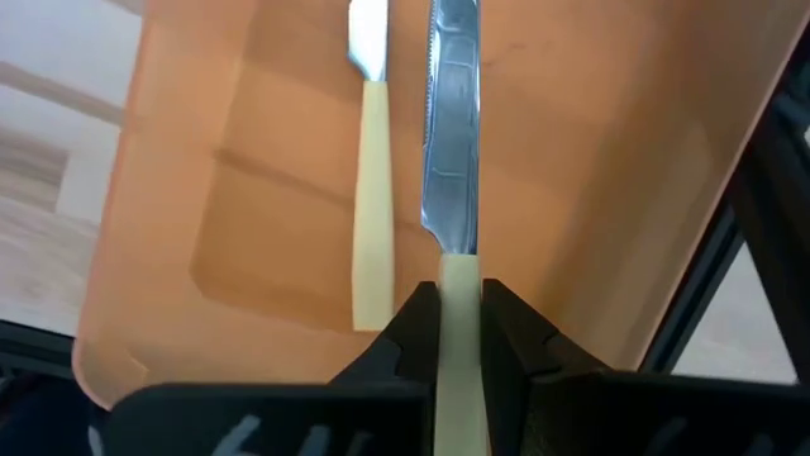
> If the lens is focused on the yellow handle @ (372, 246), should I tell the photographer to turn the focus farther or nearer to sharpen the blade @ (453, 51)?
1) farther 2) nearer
2)
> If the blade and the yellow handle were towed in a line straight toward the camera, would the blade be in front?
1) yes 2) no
1)
